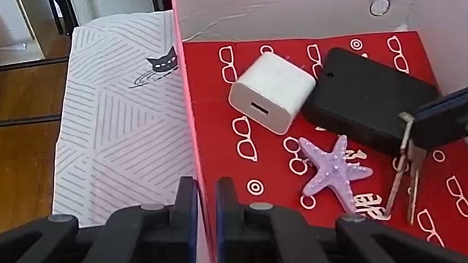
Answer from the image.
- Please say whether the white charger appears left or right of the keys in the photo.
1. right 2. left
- 2
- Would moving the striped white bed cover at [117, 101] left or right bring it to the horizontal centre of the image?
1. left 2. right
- 2
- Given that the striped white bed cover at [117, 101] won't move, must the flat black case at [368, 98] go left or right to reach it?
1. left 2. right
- 1
